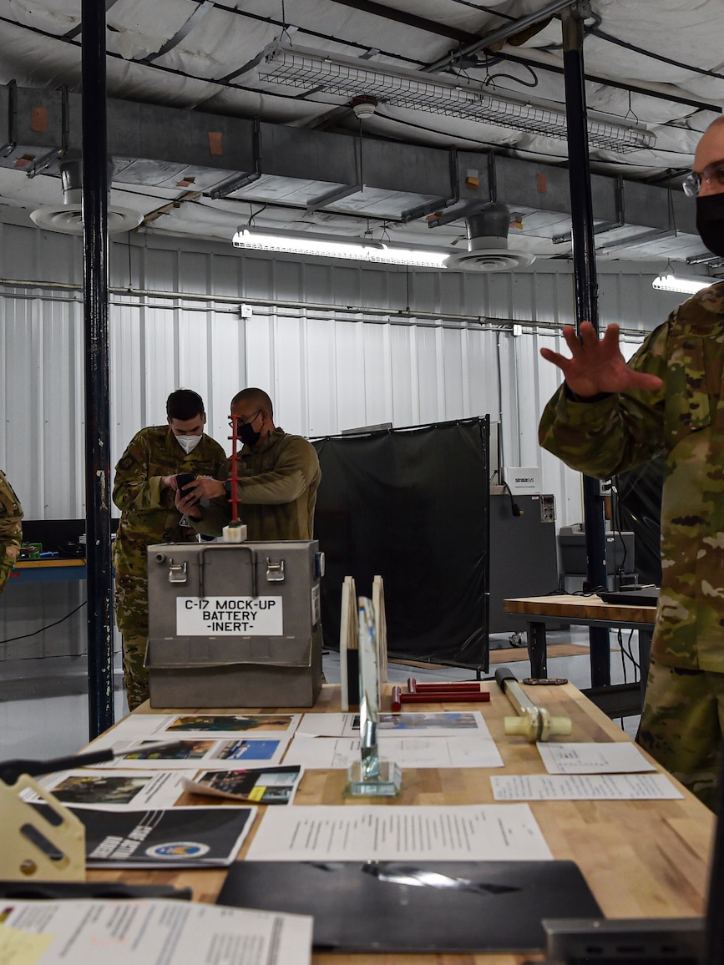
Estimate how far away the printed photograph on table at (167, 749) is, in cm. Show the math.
Opposite edges: (117, 752), (212, 747)
Physical span ~ 14.4 cm
Span in pixels = sqrt((212 - 117)**2 + (752 - 747)**2) = 95 px
Focal length ~ 1040 px
Depth = focal length * physical span / span in pixels = 1040 * 14.4 / 95 = 157.6 cm
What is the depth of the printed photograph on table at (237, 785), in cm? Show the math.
Opposite edges: (185, 784), (297, 784)
Physical span ~ 14.7 cm
Span in pixels = 297 - 185 = 112 px
Depth = focal length * physical span / span in pixels = 1040 * 14.7 / 112 = 136.5 cm
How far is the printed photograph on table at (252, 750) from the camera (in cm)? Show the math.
Opposite edges: (219, 750), (279, 750)
Physical span ~ 9.3 cm
Span in pixels = 279 - 219 = 60 px
Depth = focal length * physical span / span in pixels = 1040 * 9.3 / 60 = 161.2 cm
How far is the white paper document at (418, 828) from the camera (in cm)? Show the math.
Opposite edges: (256, 832), (540, 830)
Physical span ~ 31.2 cm
Span in pixels = sqrt((540 - 256)**2 + (832 - 830)**2) = 284 px
Depth = focal length * physical span / span in pixels = 1040 * 31.2 / 284 = 114.3 cm
